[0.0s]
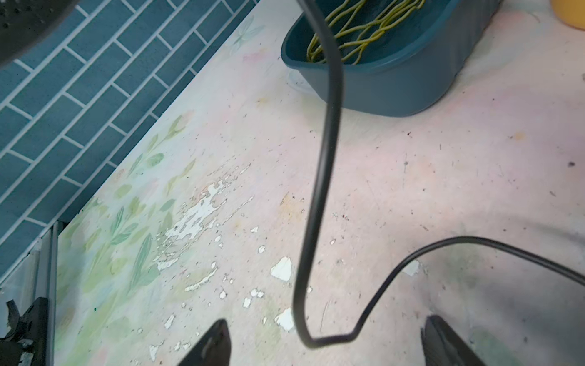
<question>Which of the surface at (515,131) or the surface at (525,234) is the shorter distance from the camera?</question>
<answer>The surface at (525,234)</answer>
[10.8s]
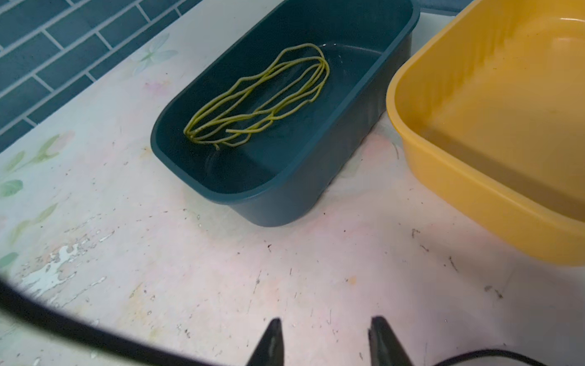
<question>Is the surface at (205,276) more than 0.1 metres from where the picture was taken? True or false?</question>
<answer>True</answer>
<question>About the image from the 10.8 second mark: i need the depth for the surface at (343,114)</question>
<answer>About 0.20 metres</answer>
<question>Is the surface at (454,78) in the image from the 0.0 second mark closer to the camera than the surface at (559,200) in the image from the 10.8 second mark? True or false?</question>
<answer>False</answer>
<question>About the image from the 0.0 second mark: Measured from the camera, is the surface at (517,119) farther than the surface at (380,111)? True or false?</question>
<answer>False</answer>
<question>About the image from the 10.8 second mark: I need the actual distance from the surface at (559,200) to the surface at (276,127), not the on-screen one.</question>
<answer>About 0.24 metres</answer>
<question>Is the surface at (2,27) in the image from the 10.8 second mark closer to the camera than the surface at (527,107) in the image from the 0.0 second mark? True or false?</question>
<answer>False</answer>
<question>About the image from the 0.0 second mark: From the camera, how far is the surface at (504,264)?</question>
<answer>About 0.14 metres</answer>
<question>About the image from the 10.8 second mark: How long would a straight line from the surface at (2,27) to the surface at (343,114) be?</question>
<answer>About 0.61 metres</answer>
